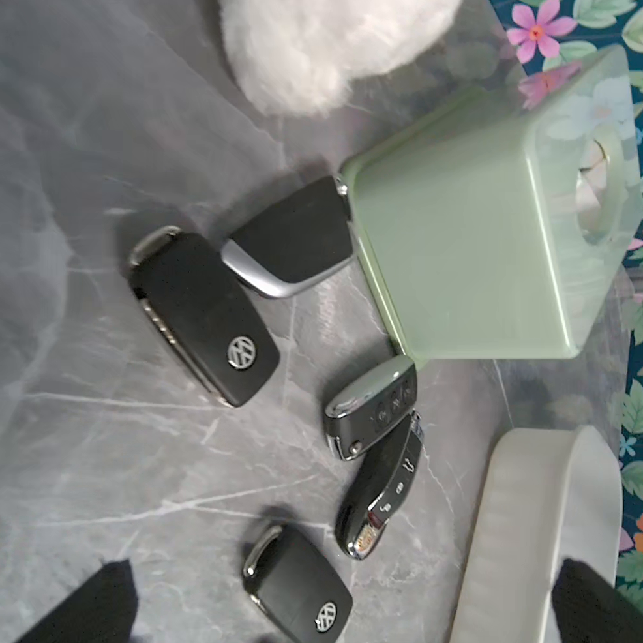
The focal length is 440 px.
Q1. How deep is the round silver badge at (240, 353) relative to the fingertips, in the gripper's pointing direction? Measure in cm. Number only.
A1. 8.8

Q2. Should the jaws be shifted right to match up with the round silver badge at (240, 353)?
A2. no

Q3. For the next grasp on the black car key at (388, 467), shift left or shift right?
A3. right

Q4. Vertically, in the tool's frame, how far is it from the tool tip's line to the round silver badge at (240, 353)? Measure in cm. Number only. Use signs: + is up.
A4. 0.5

Q5. remaining fingertip advance to the black car key at (388, 467)? Measure in cm. Number only.
A5. 11.9

